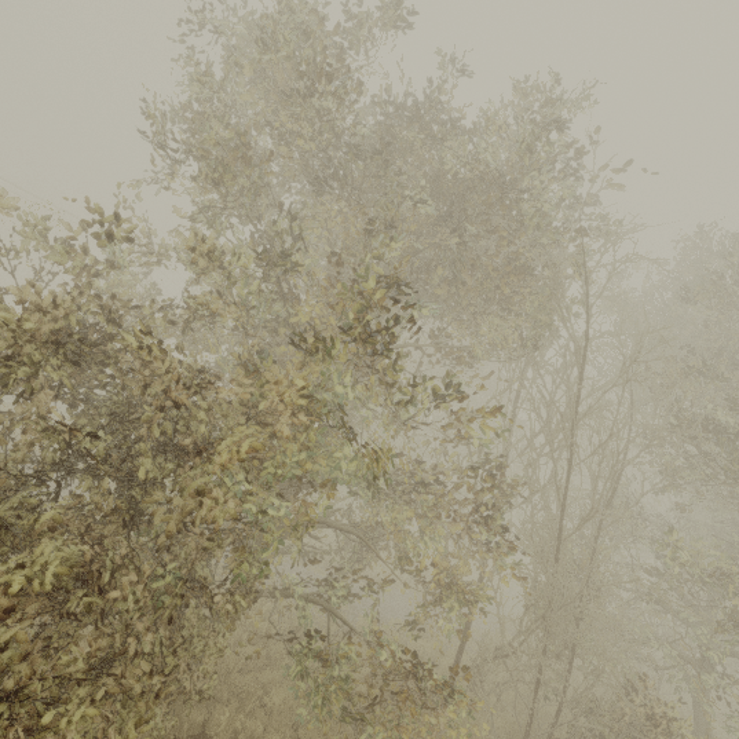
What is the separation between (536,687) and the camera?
8490 millimetres

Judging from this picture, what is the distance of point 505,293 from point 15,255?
756 centimetres

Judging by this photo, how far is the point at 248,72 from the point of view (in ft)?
20.6

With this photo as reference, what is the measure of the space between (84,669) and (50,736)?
48 centimetres

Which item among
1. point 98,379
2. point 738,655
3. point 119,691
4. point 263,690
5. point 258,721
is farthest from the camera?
point 738,655

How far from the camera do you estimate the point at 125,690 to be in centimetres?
434

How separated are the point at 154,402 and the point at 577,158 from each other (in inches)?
308

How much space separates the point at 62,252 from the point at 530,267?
6.73m

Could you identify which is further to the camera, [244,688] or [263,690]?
[263,690]

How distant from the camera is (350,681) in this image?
7149mm

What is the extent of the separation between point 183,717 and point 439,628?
4.36m

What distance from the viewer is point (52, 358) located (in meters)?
4.12

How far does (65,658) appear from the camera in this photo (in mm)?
4315

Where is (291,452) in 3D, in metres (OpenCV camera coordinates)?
(-0.79, 0.83, 4.56)

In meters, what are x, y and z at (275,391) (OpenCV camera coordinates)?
(-0.88, 0.20, 4.24)

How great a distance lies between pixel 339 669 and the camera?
7.26 metres

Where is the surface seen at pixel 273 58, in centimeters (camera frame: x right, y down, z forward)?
(-137, -447, 623)

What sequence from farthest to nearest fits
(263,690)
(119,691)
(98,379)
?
(263,690) > (98,379) > (119,691)

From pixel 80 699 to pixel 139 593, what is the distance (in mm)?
970

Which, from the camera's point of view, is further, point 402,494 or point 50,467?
point 402,494

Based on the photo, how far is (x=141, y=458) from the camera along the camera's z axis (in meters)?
4.74

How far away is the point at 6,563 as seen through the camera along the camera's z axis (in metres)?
3.92

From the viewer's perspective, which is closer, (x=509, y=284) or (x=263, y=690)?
(x=509, y=284)
